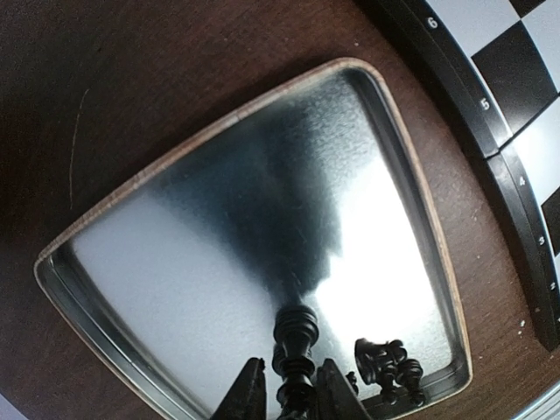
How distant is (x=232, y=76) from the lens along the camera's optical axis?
9.4 cm

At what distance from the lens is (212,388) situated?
0.144 meters

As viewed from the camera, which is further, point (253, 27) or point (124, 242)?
point (124, 242)

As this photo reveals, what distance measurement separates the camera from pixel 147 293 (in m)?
0.124

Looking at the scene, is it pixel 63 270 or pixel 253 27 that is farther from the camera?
pixel 63 270

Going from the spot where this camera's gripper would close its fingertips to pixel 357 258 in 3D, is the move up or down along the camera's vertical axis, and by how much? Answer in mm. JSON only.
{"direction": "up", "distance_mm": 37}

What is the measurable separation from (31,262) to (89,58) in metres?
0.117

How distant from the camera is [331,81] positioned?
0.092 meters

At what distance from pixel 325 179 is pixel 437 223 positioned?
0.043 m

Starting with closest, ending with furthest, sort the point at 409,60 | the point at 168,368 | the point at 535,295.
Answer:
the point at 409,60, the point at 535,295, the point at 168,368

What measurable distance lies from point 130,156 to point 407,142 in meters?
0.102

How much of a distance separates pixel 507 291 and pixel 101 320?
0.210 meters

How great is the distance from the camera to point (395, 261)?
0.114 meters

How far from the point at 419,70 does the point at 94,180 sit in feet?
0.438

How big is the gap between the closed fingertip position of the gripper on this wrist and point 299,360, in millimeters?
5

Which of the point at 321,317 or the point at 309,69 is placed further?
the point at 321,317

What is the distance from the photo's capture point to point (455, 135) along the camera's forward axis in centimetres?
9.5

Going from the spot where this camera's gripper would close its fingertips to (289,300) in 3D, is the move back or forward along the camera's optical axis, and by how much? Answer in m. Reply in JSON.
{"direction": "forward", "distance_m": 0.029}

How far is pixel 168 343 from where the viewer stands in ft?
0.438

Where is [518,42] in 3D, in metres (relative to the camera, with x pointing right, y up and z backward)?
(0.082, 0.062, -0.069)

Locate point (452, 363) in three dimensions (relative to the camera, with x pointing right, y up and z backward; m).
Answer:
(0.091, -0.080, -0.132)

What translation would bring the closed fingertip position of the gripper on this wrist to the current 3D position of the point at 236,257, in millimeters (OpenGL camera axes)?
(-21, 37, -22)

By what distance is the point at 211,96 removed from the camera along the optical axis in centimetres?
9.6

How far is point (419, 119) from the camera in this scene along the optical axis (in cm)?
9.6

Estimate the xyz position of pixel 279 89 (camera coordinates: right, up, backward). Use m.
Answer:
(-0.003, 0.040, -0.085)

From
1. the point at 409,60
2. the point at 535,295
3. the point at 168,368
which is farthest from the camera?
the point at 168,368
